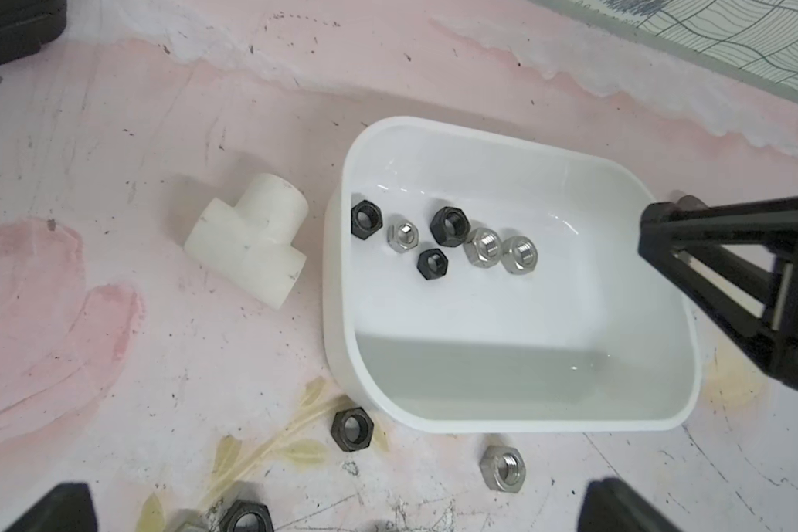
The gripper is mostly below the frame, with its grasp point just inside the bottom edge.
**Robot, how far forward along the gripper's pointing direction is the black nut near (x=247, y=529) from your fingertips?
a: 15.3 in
b: 7.8 in
c: 4.0 in
d: 30.0 in**
c

**How far is the black nut near (x=247, y=529) laterally from where the fingertips are?
a: left by 1.8 in
b: right by 1.8 in**
a

